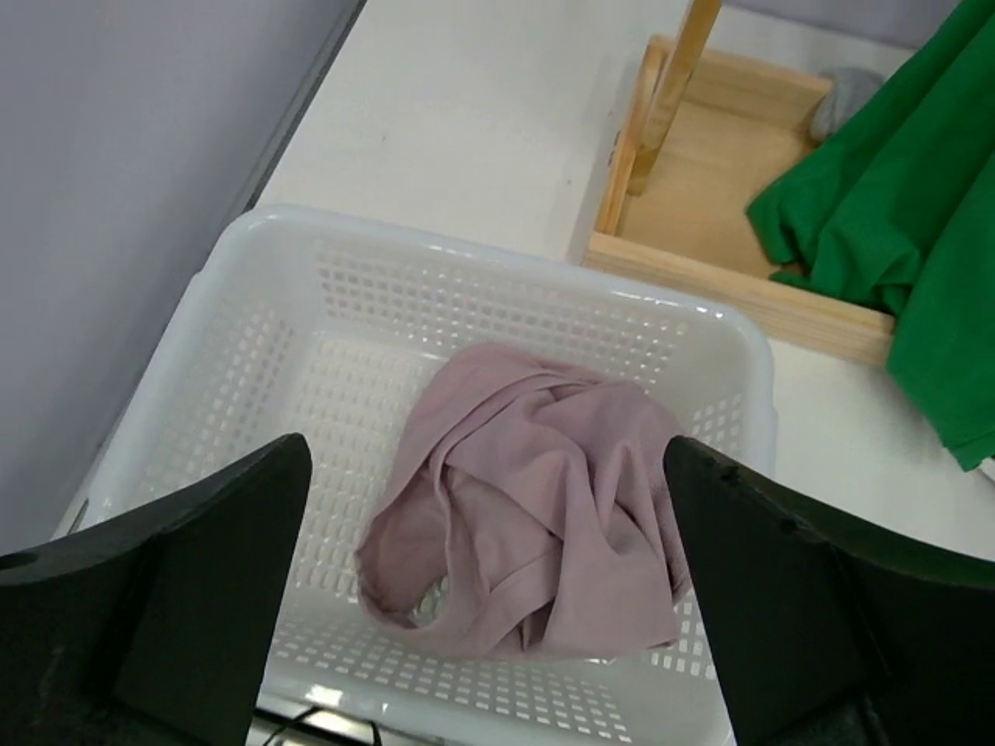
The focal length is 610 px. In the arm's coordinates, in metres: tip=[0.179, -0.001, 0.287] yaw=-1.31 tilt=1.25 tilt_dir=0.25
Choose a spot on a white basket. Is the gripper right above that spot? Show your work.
White basket: pixel (468, 257)
Spot straight below the gripper: (476, 554)
Offset right in the picture ≈ -0.010 m
Offset up in the picture ≈ 0.172 m
Picture right, in the arm's axes = (cos(yaw), sin(yaw)) = (cos(-1.31), sin(-1.31)) = (0.258, -0.966)
Picture up, in the arm's axes = (-sin(yaw), cos(yaw)) = (0.966, 0.258)
Move = offset right × picture right + offset up × picture up = -0.010 × (0.258, -0.966) + 0.172 × (0.966, 0.258) = (0.164, 0.054) m
Target = tip + move = (0.179, -0.001) + (0.164, 0.054) = (0.343, 0.053) m
Length of the move = √(0.164² + 0.054²) = 0.173 m
Lined up (within 0.02 m)? 0.173 ≥ 0.02, so no
